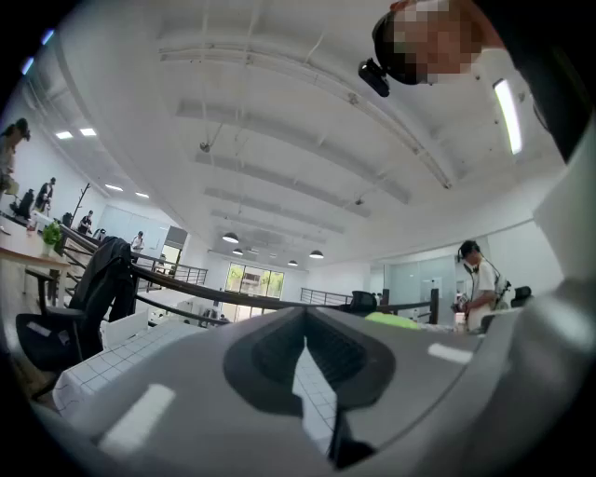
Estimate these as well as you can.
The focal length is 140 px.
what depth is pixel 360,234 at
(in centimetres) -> 442.8 centimetres
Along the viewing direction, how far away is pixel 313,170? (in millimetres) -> 2959 millimetres
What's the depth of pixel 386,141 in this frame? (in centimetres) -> 188.4 centimetres
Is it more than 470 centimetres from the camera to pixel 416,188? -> Nope
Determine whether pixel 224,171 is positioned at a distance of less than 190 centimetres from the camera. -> Nope
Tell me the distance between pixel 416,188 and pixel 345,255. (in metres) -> 3.014 metres
